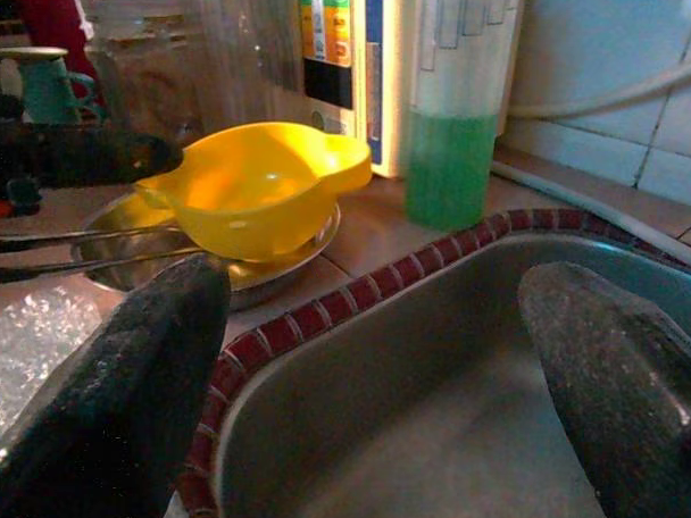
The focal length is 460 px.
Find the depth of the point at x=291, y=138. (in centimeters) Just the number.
30.4
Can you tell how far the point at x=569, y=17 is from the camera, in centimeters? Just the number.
38.4
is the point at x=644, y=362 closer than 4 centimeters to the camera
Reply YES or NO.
NO.
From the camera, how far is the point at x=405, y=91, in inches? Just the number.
12.7
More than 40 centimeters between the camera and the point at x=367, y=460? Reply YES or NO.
NO.
